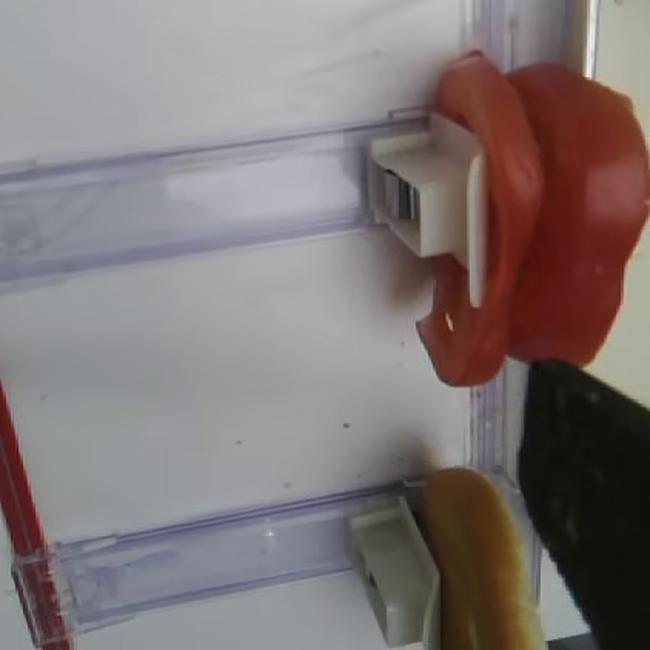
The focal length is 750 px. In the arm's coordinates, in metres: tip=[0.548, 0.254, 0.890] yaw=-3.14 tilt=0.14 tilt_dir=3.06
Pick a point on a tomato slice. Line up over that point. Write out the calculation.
Tomato slice: pixel (586, 127)
Spot straight below the gripper: (193, 194)
Offset right in the image ≈ 0.088 m
Offset up in the image ≈ 0.030 m
Image right, in the arm's axes = (cos(yaw), sin(yaw)) = (cos(-3.14), sin(-3.14)) = (-1.000, -0.002)
Image up, in the arm's axes = (-sin(yaw), cos(yaw)) = (0.002, -1.000)
Move = offset right × image right + offset up × image up = 0.088 × (-1.000, -0.002) + 0.030 × (0.002, -1.000) = (-0.088, -0.030) m
Target = tip + move = (0.548, 0.254) + (-0.088, -0.030) = (0.460, 0.224) m
Distance to move = √((-0.088)² + (-0.030)²) = 0.093 m
Lined up already (within 0.02 m)? 0.093 ≥ 0.02, so no
